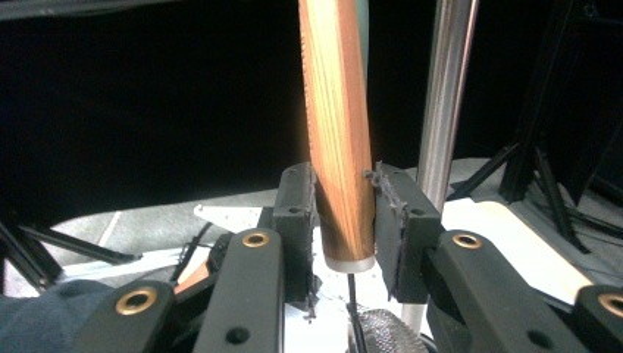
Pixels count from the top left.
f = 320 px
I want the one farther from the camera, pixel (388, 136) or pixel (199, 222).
Pixel (199, 222).
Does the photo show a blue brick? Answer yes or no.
No.
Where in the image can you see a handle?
(338, 125)
